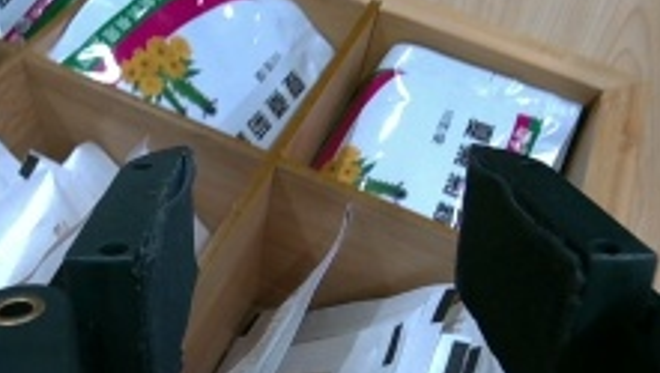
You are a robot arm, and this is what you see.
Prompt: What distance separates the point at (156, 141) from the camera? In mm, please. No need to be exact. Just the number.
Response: 159

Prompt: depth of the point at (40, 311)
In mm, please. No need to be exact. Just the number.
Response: 71

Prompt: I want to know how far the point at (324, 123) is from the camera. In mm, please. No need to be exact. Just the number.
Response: 178

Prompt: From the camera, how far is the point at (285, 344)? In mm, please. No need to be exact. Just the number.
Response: 146

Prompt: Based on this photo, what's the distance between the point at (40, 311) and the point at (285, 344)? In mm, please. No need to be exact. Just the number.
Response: 82

